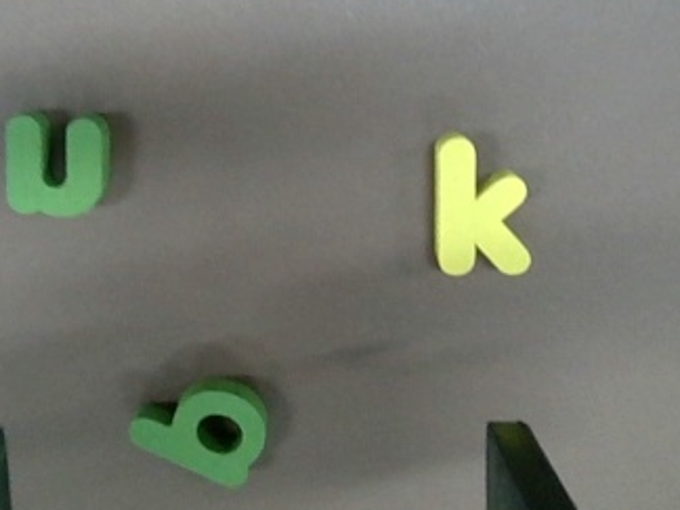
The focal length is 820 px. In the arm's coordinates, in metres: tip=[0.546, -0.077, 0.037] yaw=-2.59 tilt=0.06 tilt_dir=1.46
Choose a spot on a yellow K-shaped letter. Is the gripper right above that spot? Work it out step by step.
Yellow K-shaped letter: pixel (469, 217)
Spot straight below the gripper: (264, 349)
Error right in the image ≈ 0.049 m
Error up in the image ≈ 0.036 m
Image right, in the arm's axes = (cos(yaw), sin(yaw)) = (cos(-2.59), sin(-2.59)) = (-0.852, -0.524)
Image up, in the arm's axes = (-sin(yaw), cos(yaw)) = (0.524, -0.852)
Move = error right × image right + error up × image up = 0.049 × (-0.852, -0.524) + 0.036 × (0.524, -0.852) = (-0.023, -0.056) m
Target = tip + move = (0.546, -0.077) + (-0.023, -0.056) = (0.523, -0.133) m
Distance to move = √((-0.023)² + (-0.056)²) = 0.061 m
Lined up (within 0.02 m)? 0.061 ≥ 0.02, so no
